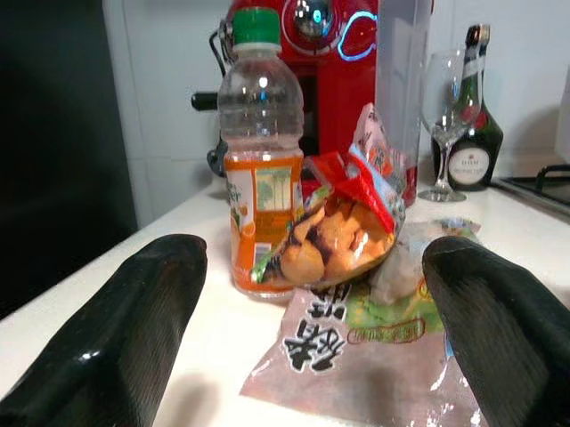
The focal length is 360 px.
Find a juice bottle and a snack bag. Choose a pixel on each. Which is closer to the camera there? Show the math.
Juice bottle: pixel (260, 95), depth ≈ 21.8 cm
Snack bag: pixel (345, 233), depth ≈ 19.4 cm
Compare the depths: 19.4 < 21.8
Answer: snack bag
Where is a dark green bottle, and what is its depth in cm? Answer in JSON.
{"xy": [474, 155], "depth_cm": 51.3}
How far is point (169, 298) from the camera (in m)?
0.08
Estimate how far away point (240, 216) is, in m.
0.24
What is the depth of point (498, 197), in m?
0.50
